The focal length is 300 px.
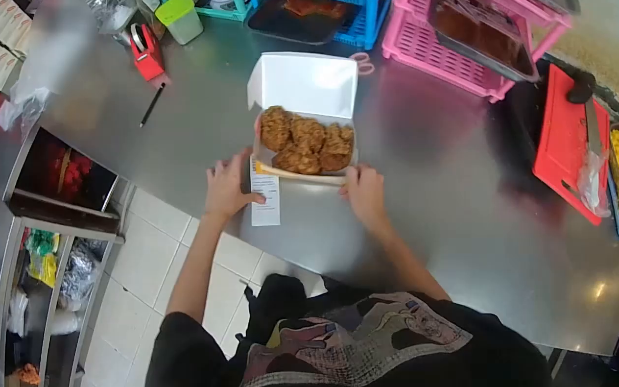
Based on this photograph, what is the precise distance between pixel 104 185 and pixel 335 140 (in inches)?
60.28

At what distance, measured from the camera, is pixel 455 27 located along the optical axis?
42.0cm

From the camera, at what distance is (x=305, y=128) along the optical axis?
1.785 feet

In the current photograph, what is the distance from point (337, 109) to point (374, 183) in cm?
16.4

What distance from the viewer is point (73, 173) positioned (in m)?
1.111

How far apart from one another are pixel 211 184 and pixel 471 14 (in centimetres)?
58.9

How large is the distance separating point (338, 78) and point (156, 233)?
4.283ft

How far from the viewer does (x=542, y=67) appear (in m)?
0.562

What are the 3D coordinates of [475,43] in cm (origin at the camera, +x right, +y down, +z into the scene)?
(29.2, -24.9, 41.7)

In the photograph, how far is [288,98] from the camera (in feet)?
1.812

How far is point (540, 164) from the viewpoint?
478mm

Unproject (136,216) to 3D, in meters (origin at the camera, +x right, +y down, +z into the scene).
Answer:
(-0.905, 0.135, 1.401)

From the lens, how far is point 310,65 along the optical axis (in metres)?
0.511

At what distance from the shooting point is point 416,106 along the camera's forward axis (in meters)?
0.662

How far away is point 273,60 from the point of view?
51.8 cm

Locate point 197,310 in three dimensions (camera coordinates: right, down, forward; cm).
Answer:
(-15.8, 17.1, 39.2)

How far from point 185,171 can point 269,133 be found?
2.160 feet
